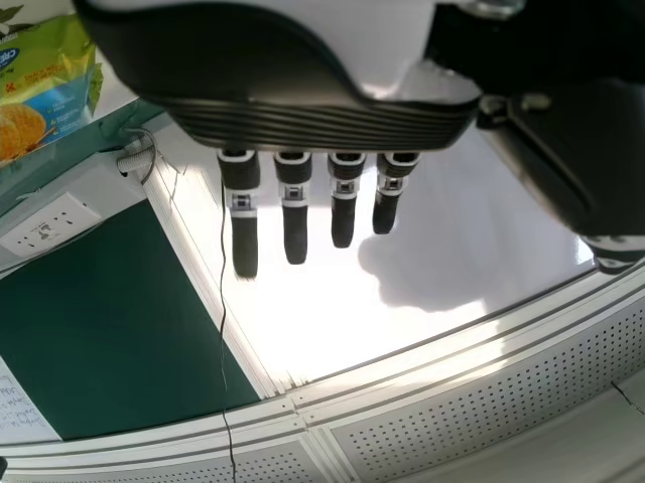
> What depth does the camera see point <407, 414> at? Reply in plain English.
710 millimetres, roughly.
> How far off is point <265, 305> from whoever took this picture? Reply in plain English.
Somewhere near 644 millimetres.
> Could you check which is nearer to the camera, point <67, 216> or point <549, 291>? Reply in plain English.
Point <67, 216> is closer.
